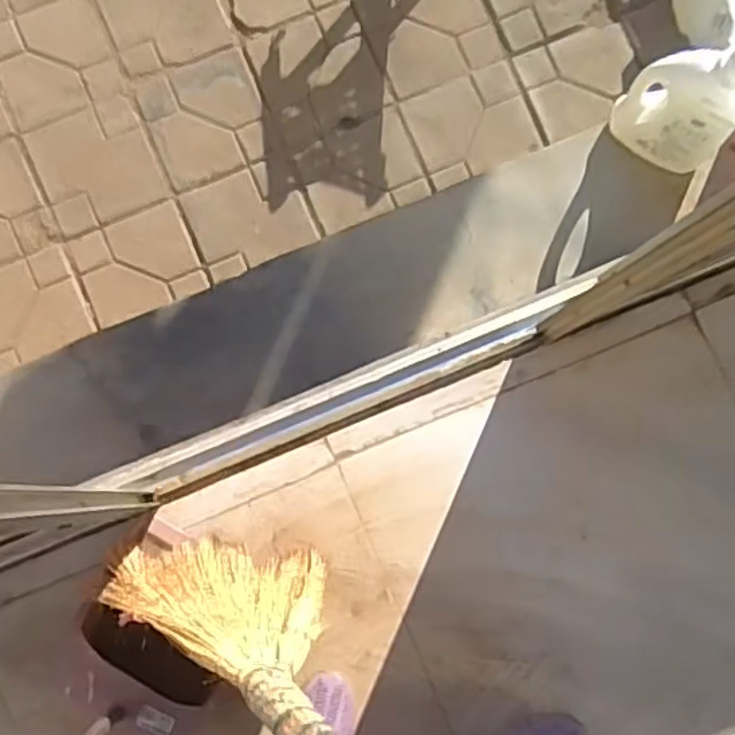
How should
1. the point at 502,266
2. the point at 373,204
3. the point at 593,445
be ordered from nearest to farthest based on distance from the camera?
the point at 593,445
the point at 502,266
the point at 373,204

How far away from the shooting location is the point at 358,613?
44.45 inches

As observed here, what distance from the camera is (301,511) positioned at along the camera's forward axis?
3.763ft

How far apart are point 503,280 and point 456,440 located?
1.268ft

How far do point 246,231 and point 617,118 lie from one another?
73.0 centimetres

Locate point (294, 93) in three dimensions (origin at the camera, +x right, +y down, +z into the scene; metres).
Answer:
(-0.167, -0.561, 1.656)

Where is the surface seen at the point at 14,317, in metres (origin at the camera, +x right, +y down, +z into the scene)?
(-0.729, -0.099, 1.486)

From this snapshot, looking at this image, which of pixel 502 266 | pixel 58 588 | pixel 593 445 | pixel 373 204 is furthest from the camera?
pixel 373 204

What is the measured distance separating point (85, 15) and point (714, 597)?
1.646 metres

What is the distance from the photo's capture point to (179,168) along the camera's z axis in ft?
5.259

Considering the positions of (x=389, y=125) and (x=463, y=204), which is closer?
(x=463, y=204)

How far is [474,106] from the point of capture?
1688mm

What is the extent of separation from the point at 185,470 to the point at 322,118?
2.802ft

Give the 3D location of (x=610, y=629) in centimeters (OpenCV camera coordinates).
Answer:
(36.7, 41.0, 116.8)

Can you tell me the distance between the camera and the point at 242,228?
1.581 m

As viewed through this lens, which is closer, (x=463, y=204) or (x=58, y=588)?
(x=58, y=588)

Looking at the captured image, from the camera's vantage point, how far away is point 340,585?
1.132 meters

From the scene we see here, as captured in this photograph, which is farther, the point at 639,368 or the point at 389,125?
the point at 389,125

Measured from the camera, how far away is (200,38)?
1669 millimetres

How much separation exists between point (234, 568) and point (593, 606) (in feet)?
1.829

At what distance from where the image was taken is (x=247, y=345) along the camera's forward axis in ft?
4.556

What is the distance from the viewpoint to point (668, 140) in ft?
4.816

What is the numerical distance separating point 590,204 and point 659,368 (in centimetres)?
47.5
